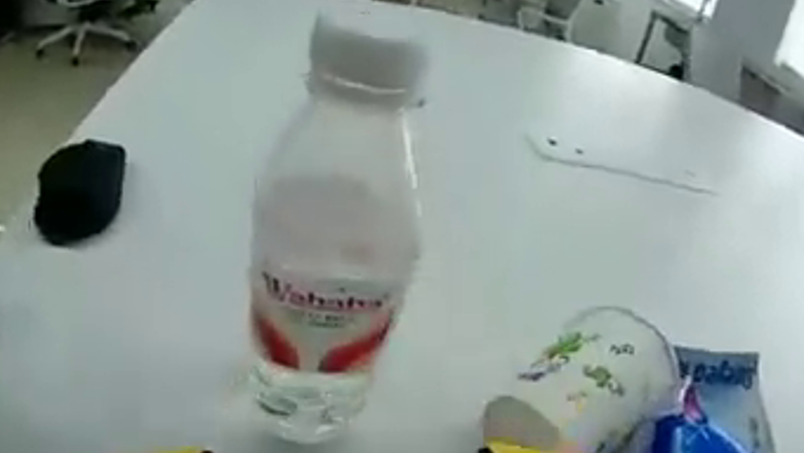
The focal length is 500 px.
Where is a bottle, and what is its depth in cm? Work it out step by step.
Pixel: (335, 201)
Endpoints: (252, 227), (415, 234)
Span in pixels = √((415 - 252)² + (234 - 227)²) = 163 px
True span ≈ 4.6 cm
Distance = focal length × true span / span in pixels = 500 × 4.6 / 163 = 14.1 cm
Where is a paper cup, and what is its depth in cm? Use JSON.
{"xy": [602, 378], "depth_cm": 18.9}
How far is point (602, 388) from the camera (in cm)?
18.6
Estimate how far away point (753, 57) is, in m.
2.175
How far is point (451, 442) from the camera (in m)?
0.222
